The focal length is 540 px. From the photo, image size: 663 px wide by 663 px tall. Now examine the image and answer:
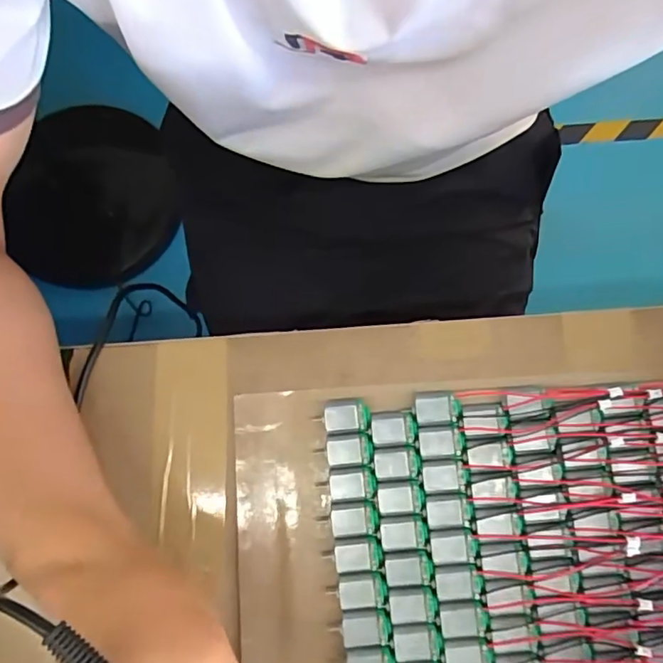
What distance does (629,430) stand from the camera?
31.3 centimetres

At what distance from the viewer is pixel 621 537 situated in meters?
0.303

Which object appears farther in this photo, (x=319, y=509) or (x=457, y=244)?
(x=457, y=244)

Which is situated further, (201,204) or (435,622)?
(201,204)

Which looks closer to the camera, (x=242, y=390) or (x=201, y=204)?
(x=242, y=390)

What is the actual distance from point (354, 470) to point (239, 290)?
1.122ft

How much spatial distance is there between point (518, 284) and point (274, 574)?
38.1cm

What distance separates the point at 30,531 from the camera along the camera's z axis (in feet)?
0.802

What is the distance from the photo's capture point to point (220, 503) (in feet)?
1.066

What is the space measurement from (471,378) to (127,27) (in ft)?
0.875

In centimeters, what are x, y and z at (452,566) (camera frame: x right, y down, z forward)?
(6.8, 13.3, 30.5)

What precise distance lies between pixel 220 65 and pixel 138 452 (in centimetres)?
23.0

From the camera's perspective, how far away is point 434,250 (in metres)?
0.544

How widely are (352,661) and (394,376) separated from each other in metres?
0.162

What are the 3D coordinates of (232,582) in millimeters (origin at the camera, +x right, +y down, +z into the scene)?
(-58, 148, 317)

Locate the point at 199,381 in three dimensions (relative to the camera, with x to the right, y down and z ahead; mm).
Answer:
(-83, 32, 338)

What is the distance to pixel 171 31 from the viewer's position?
0.268m

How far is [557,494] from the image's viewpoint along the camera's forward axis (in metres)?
0.310

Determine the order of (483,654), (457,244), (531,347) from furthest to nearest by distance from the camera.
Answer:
1. (457,244)
2. (531,347)
3. (483,654)

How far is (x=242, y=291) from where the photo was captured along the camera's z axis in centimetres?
60.5

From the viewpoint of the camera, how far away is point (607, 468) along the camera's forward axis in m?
0.312

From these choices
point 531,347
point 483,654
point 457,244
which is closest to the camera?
point 483,654

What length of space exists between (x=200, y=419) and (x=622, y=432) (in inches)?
9.87
